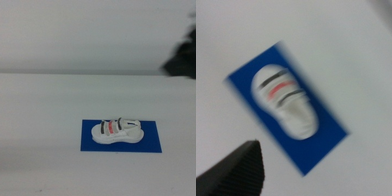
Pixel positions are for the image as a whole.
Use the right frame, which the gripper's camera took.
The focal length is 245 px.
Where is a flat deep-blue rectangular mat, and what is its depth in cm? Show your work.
Pixel: (324, 138)
Edges: (251, 60), (325, 154)
Size in the image = sqrt((325 - 251)^2 + (154 - 60)^2) = 120 px
Actual size ≈ 18.6 cm
Depth = focal length * actual size / size in the image = 245 * 18.6 / 120 = 38.0 cm
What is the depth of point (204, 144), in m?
0.34
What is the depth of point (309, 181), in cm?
36.4
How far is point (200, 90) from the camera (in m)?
0.36
